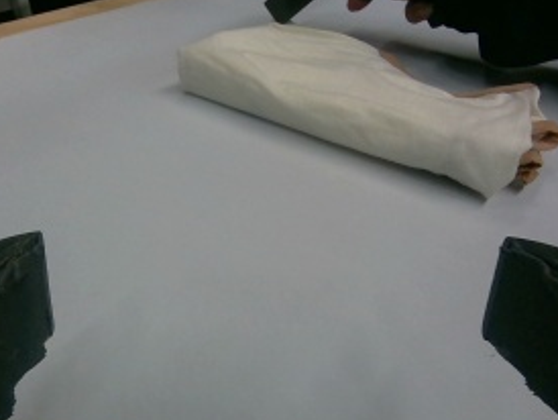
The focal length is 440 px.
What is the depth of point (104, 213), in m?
0.21
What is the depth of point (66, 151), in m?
0.25
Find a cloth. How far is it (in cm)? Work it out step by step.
Location: (365, 90)
Edges: (212, 36), (540, 152)
Size in the image = sqrt((540 - 212)^2 + (152 - 36)^2) = 348 px
Actual size: about 20.6 cm
Depth = focal length * actual size / size in the image = 440 * 20.6 / 348 = 26.0 cm
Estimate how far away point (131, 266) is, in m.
0.19
